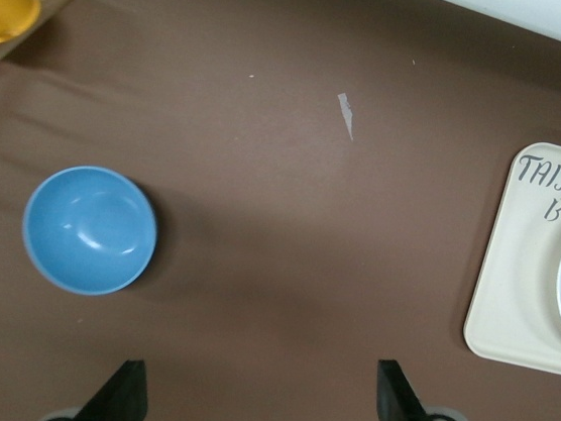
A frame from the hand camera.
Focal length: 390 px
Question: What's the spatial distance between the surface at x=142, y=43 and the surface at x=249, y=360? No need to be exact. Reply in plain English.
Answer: They're about 15 inches apart.

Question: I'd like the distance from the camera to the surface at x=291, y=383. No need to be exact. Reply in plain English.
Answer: Roughly 19 inches.

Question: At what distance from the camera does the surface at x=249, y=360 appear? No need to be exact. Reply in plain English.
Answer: Close to 19 inches.

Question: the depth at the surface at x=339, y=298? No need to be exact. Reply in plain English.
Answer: Estimated at 18 inches.

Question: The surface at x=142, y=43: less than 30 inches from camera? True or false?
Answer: true

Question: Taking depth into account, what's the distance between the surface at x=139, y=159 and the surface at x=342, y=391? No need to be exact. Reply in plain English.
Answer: Somewhere around 15 inches.

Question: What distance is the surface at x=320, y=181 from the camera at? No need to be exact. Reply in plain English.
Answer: It's about 18 inches away.

